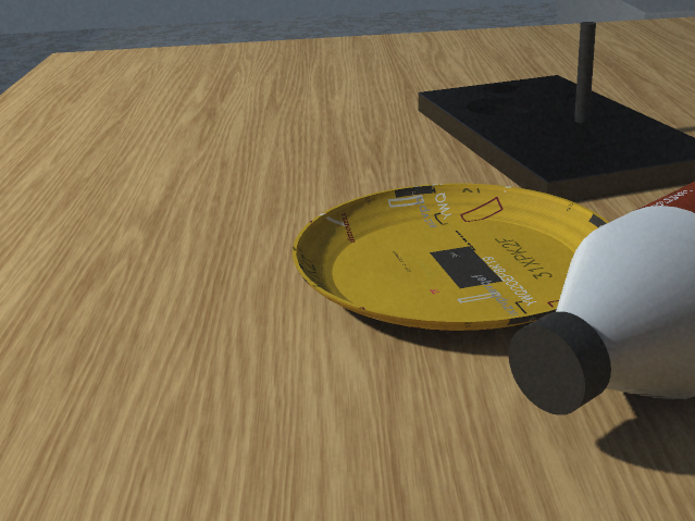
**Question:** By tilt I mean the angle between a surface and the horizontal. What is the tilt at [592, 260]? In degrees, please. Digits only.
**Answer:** 42

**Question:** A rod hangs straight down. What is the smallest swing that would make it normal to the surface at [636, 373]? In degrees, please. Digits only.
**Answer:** 74

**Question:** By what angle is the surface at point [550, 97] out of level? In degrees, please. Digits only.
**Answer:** 0

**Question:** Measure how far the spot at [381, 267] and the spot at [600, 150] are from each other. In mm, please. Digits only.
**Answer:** 180

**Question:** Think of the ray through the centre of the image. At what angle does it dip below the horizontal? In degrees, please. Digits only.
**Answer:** 25

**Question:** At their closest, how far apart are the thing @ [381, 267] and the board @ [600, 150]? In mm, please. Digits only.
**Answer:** 21

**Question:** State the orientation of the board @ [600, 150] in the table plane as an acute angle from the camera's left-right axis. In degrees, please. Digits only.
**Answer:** 74

